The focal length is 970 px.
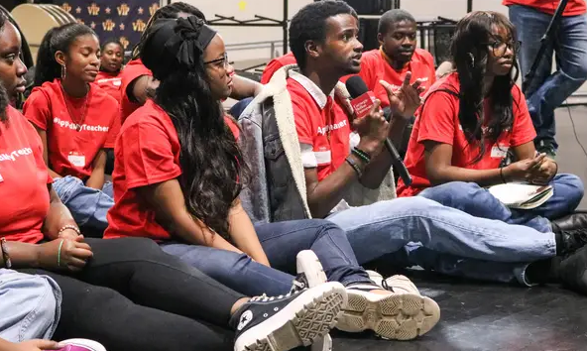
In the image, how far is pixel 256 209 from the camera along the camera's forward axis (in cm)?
279

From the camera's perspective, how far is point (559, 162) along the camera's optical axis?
545 cm

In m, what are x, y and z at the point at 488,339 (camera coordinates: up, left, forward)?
(-0.42, -0.50, 2.52)

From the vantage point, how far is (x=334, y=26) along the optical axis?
118 inches

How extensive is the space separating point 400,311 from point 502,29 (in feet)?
4.20

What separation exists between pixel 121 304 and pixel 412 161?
1.35 metres

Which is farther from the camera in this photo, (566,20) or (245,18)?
(245,18)

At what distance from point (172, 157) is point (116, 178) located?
178 mm

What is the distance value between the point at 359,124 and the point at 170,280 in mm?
779

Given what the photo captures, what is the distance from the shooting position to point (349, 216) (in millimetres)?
2890

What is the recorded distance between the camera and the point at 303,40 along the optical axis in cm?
301

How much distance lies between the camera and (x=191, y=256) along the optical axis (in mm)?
2350

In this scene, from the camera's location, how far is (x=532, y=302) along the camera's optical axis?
2.84m

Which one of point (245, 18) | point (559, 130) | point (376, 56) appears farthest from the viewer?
point (245, 18)

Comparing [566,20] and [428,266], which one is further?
[566,20]

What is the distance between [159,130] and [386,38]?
8.26 feet

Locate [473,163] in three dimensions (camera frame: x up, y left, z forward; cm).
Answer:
(4, -60, 323)

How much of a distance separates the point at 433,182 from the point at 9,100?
143 centimetres

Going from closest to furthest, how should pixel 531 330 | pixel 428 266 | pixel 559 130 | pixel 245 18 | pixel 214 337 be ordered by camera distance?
pixel 214 337 → pixel 531 330 → pixel 428 266 → pixel 559 130 → pixel 245 18

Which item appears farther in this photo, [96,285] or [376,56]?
[376,56]

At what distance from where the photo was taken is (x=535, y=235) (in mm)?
2941

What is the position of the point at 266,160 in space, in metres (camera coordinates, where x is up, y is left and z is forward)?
(0.04, 0.08, 2.81)

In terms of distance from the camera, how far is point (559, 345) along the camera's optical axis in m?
2.47
